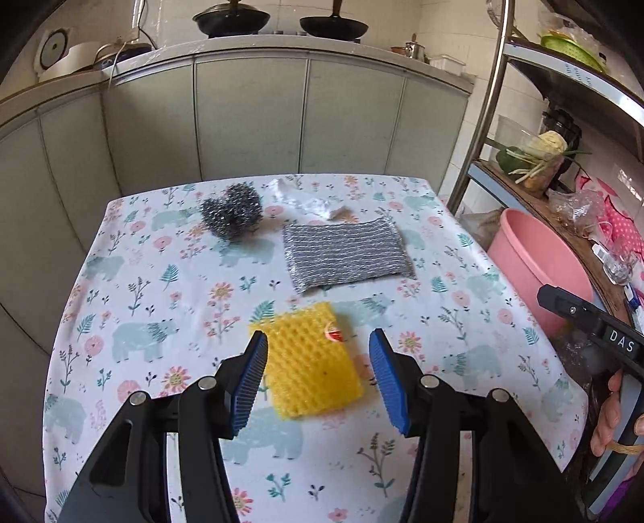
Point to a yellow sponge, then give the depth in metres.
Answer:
[310, 361], 0.154 metres

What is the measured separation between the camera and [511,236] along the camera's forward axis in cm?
26.2

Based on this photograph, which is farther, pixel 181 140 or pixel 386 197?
pixel 181 140

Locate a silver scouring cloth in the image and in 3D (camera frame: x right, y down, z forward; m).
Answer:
[345,254], at (0.025, -0.019, 0.242)

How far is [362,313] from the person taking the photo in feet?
0.675

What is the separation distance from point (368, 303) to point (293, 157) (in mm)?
859

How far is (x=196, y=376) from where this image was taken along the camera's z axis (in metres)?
0.148

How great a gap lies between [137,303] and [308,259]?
0.554 ft

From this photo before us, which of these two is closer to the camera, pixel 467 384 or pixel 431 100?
pixel 467 384

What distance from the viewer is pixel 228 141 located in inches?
30.78

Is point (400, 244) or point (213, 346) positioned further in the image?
point (400, 244)

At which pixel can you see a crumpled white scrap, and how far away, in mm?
(314, 202), 288 mm

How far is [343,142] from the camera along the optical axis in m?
0.906

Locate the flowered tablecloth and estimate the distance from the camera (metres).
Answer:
[140, 305], 0.178 metres

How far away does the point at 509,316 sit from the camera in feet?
0.705

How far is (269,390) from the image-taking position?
151mm

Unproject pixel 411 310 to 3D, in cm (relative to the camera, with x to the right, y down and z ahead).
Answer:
(8.3, 3.3, 21.3)

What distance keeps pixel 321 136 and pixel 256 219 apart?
78.5cm

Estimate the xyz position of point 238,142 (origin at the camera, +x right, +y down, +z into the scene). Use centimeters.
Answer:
(-30.6, -48.9, 79.7)

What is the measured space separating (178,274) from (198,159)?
2.640 ft

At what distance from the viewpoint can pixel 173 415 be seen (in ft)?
0.207

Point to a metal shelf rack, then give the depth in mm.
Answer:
[479, 132], 488 mm

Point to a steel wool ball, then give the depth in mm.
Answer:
(232, 212), 228 mm
